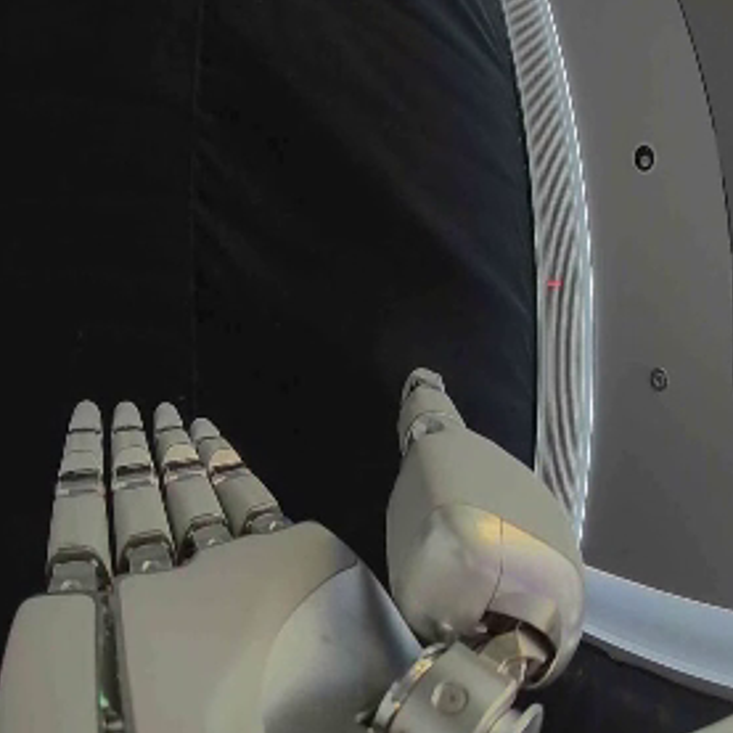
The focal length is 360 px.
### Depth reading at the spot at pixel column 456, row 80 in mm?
Approximately 1019 mm

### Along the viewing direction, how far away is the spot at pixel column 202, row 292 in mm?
Approximately 557 mm

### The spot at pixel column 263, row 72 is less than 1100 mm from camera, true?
Yes

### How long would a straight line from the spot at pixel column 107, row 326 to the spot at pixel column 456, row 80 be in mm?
Approximately 1146 mm

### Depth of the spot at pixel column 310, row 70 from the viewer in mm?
Approximately 673 mm

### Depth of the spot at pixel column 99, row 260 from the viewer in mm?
Approximately 439 mm

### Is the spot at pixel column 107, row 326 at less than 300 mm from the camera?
No

